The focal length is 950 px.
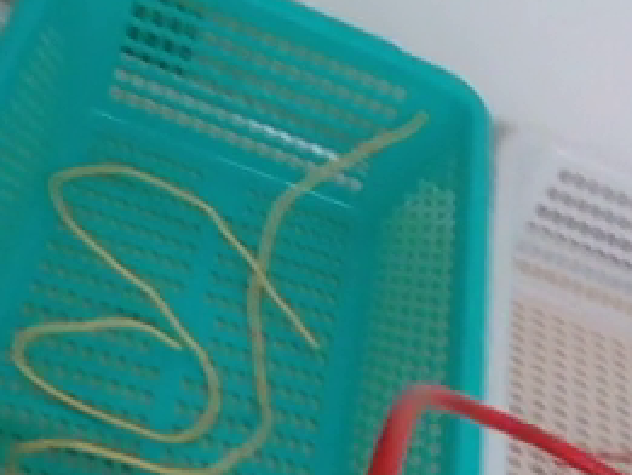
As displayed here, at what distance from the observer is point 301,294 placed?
562mm

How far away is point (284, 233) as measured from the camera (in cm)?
58.8

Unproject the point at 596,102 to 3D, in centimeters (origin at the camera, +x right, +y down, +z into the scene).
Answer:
(20.4, -9.7, 69.7)

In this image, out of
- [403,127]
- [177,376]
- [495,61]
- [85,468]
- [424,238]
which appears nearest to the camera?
[85,468]

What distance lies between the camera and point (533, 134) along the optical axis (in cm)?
58.2

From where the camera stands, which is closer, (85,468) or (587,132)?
(85,468)

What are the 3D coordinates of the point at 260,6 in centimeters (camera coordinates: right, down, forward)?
(-3.1, -13.0, 56.1)

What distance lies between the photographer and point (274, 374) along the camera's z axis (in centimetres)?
51.9

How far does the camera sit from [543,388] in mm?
585

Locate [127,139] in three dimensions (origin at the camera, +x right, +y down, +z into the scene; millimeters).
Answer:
(-115, -58, 590)

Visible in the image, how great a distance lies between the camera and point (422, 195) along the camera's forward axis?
579mm

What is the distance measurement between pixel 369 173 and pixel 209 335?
0.518ft

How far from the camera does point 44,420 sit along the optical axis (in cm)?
45.5

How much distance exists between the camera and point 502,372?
17.64 inches

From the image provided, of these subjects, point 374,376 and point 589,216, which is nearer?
point 374,376

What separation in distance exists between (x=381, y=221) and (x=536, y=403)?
15.0 cm

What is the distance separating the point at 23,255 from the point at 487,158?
0.262 m

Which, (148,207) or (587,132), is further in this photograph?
(587,132)

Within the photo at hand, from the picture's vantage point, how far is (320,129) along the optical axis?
598 mm

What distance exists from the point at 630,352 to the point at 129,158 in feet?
1.162

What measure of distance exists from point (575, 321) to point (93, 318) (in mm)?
322

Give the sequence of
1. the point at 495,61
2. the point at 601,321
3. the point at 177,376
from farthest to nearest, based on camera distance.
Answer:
the point at 495,61, the point at 601,321, the point at 177,376

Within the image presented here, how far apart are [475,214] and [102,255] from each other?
0.669 ft
